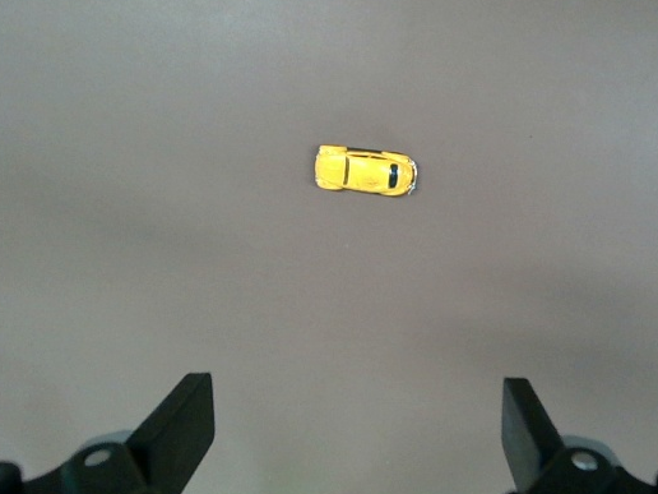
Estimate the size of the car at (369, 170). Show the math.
Physical size ≈ 10.9 cm
Edges: (315, 165), (416, 176)
Apparent size = √((416 - 315)² + (176 - 165)²) = 102 px
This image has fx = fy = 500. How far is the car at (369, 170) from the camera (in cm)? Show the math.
Depth = focal length · physical size / apparent size = 500 · 10.9 / 102 = 53.4 cm
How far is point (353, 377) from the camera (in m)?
0.601
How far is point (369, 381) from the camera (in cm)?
60.1
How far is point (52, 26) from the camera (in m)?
0.544
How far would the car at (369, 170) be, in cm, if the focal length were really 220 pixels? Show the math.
Depth = focal length · physical size / apparent size = 220 · 10.9 / 102 = 23.5 cm
